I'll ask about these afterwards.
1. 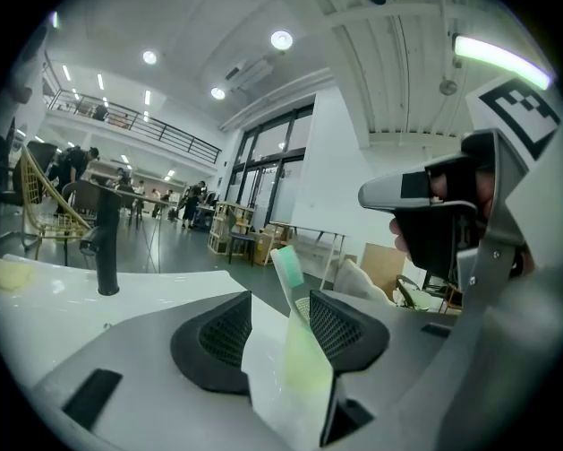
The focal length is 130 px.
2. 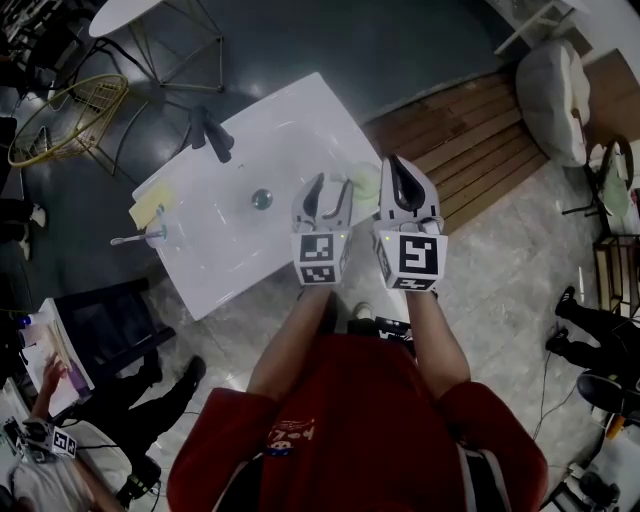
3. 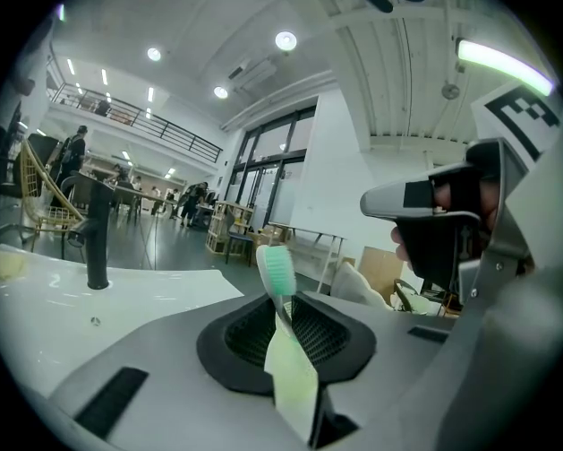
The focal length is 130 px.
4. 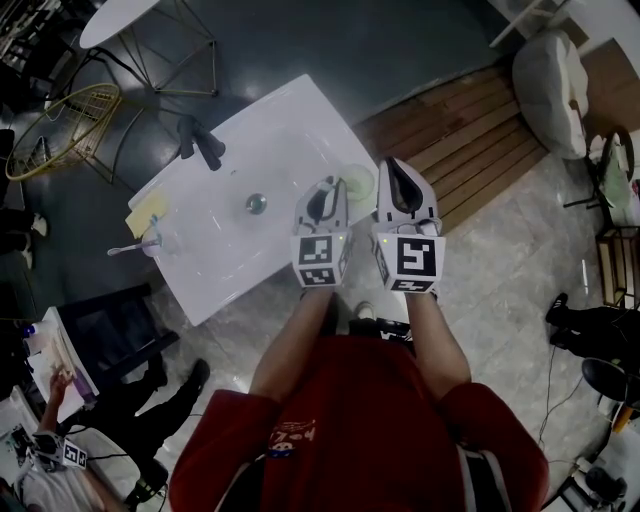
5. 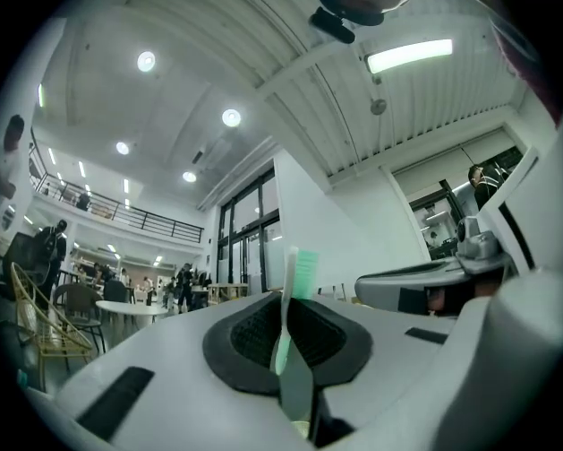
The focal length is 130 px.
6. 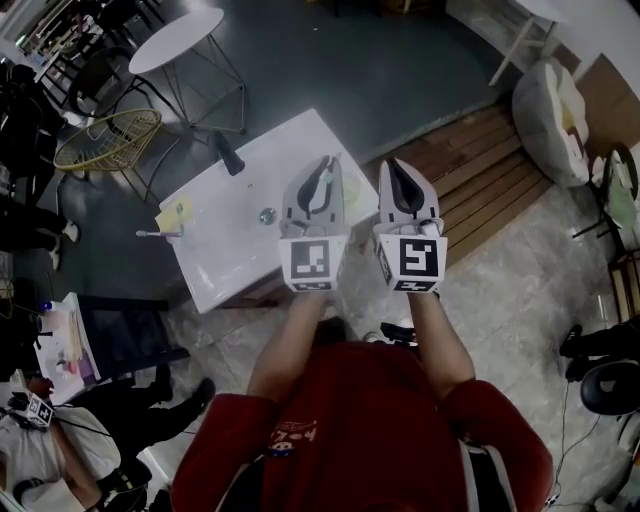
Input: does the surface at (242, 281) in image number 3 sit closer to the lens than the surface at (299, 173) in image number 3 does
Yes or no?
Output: Yes.
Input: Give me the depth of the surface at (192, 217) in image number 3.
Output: Looks like 12.3 feet.
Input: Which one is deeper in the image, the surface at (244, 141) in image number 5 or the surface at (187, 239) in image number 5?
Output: The more distant is the surface at (187, 239) in image number 5.
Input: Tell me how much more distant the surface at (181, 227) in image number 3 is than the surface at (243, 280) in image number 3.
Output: About 6.1 feet.
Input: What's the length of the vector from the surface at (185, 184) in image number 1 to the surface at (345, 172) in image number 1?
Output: The distance is about 21.9 feet.
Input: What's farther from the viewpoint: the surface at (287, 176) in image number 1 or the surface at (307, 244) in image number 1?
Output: The surface at (287, 176) in image number 1, by depth.
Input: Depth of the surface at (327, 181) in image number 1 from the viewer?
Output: Maybe 7.7 feet.
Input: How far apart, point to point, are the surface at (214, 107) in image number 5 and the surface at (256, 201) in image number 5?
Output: Roughly 9.9 feet in a straight line.
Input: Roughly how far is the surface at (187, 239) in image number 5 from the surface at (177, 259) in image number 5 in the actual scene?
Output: It's about 4.2 feet.
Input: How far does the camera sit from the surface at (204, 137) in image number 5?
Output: The surface at (204, 137) in image number 5 sits about 11.3 feet away.
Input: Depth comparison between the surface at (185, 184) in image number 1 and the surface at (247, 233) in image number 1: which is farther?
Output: The surface at (185, 184) in image number 1 is further away.
